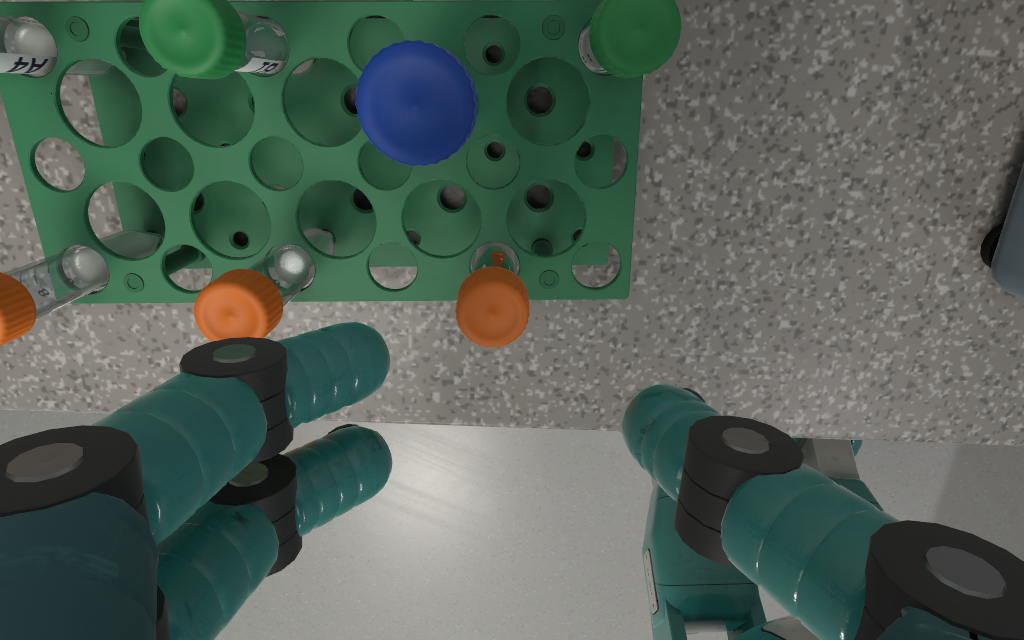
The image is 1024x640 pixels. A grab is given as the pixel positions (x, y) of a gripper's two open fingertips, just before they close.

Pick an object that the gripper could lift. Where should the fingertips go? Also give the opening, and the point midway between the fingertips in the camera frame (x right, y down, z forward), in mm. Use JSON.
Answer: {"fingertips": [[413, 7], [444, 191]], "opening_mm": 50, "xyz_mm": [-24, -63, 180]}

